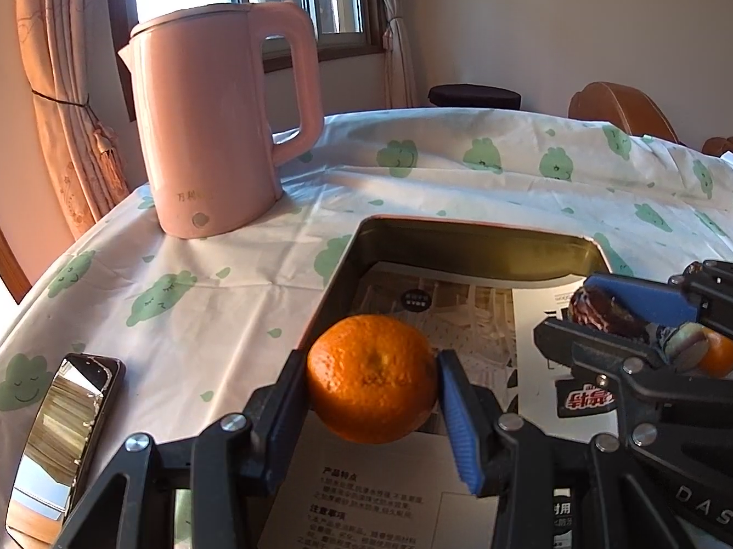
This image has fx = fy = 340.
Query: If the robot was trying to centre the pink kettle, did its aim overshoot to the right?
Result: yes
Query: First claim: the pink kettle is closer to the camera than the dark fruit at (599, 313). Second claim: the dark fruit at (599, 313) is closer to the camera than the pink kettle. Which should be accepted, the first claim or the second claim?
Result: the second claim
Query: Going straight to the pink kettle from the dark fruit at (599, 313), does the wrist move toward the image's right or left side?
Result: left
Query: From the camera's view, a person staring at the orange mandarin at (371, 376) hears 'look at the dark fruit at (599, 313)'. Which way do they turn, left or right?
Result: right
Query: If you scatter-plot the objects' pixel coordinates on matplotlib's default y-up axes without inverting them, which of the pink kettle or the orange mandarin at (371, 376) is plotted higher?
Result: the orange mandarin
